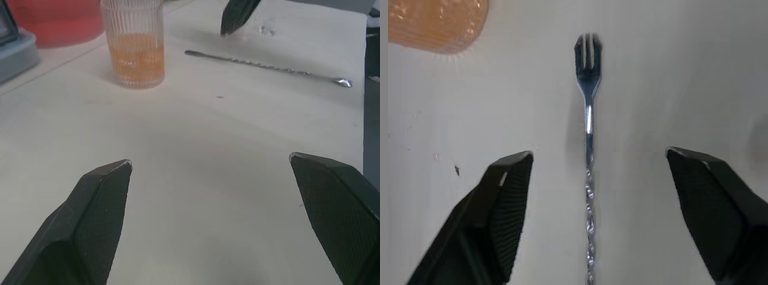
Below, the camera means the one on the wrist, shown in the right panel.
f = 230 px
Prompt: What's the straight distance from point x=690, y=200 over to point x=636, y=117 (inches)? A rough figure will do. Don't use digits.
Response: two inches

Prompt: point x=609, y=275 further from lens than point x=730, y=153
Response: yes

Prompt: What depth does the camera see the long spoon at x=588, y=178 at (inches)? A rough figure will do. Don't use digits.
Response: five inches

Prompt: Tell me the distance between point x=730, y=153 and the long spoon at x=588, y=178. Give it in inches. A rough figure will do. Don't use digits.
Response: three inches

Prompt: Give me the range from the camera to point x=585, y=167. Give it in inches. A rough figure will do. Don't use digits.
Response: five inches

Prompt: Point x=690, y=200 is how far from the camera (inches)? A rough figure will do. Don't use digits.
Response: three inches

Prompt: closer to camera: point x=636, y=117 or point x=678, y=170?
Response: point x=678, y=170

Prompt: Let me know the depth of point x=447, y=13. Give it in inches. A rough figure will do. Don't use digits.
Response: five inches

